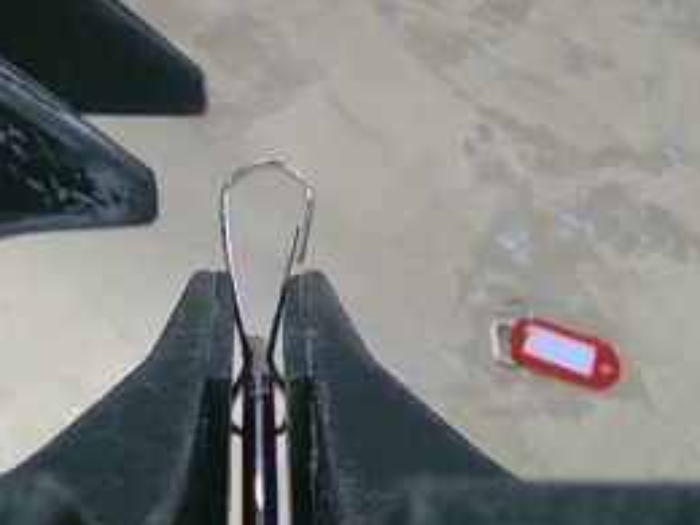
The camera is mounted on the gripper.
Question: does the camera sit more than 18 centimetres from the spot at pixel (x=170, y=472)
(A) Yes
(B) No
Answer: B

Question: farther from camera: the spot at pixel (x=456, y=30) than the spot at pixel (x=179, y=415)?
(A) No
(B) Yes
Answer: B

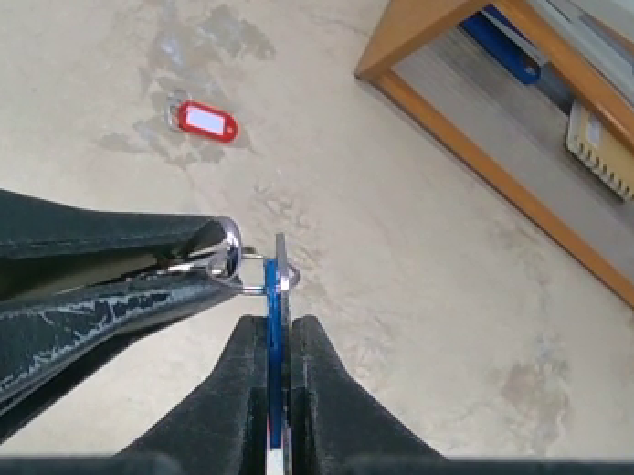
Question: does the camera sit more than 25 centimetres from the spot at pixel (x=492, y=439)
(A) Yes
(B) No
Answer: A

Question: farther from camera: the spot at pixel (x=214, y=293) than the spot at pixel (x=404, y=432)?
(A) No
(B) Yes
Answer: B

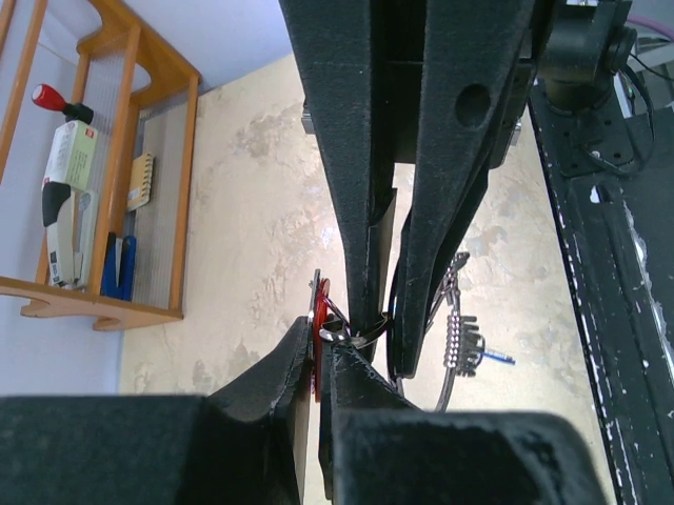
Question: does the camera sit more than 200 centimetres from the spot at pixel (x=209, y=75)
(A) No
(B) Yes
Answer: A

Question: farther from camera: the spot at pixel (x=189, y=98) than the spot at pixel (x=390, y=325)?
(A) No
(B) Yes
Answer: B

